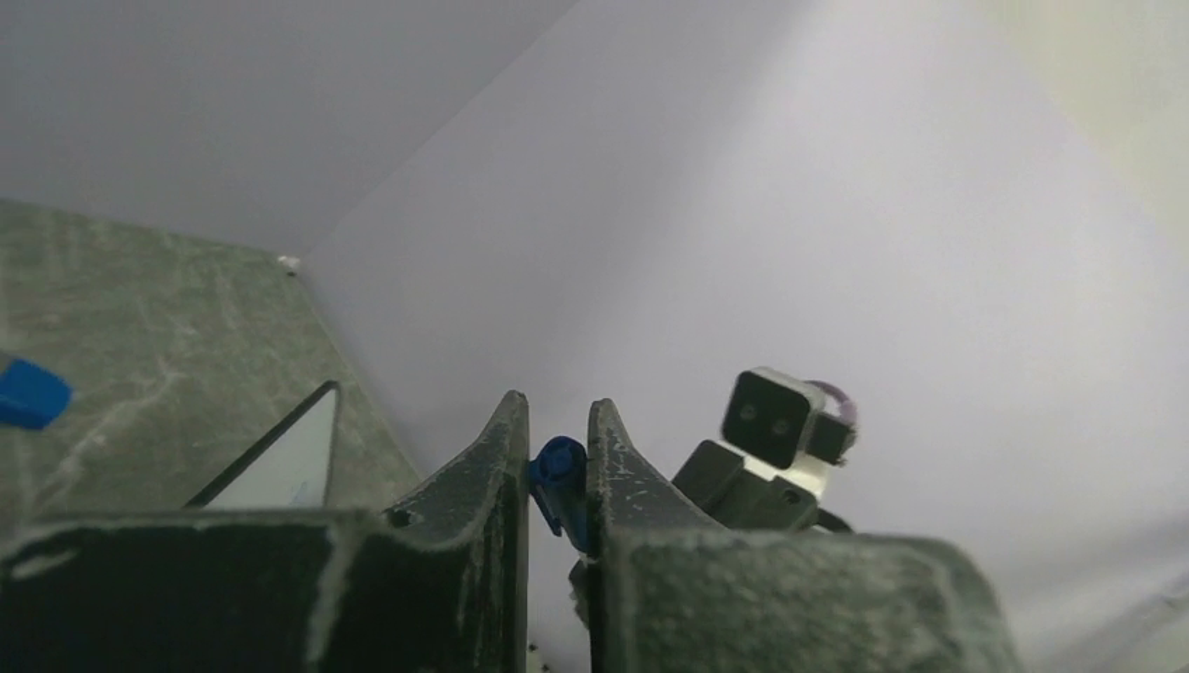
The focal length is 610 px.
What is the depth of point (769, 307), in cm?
72.0
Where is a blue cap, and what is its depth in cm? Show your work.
Pixel: (35, 393)
Opposite edges: (35, 365), (35, 428)
Apparent size = 428 - 365 = 63 px
Physical size ≈ 4.6 cm
Distance = focal length · physical size / apparent size = 610 · 4.6 / 63 = 44.5 cm
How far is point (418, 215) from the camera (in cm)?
83.8
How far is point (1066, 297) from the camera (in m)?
0.646
